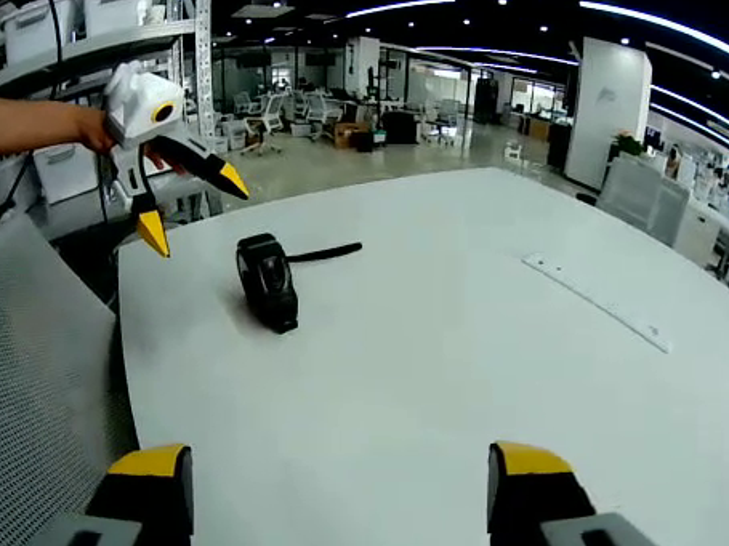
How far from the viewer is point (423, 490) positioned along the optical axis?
214 millimetres

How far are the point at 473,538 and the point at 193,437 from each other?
0.236m

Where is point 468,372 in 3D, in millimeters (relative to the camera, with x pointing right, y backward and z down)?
(106, -321, 99)

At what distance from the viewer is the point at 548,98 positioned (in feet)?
15.937

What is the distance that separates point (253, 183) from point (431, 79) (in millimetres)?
3961

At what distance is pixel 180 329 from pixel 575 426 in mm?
438

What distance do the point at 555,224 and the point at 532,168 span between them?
4.631 metres

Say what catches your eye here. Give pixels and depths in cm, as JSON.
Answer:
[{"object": "tape measure", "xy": [268, 279], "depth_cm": 34.2}]

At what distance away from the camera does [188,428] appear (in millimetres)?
242

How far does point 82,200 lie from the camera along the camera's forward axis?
89.7cm

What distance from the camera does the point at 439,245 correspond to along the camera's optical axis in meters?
0.556

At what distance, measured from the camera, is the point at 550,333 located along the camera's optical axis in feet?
1.232

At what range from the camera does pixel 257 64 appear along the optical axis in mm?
4873

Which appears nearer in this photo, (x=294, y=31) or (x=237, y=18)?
(x=237, y=18)

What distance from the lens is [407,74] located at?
5.150 metres

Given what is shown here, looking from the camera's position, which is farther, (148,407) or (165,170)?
(165,170)

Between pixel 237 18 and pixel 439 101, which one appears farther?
pixel 439 101

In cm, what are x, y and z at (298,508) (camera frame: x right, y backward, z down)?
(-4.4, -19.7, 16.7)
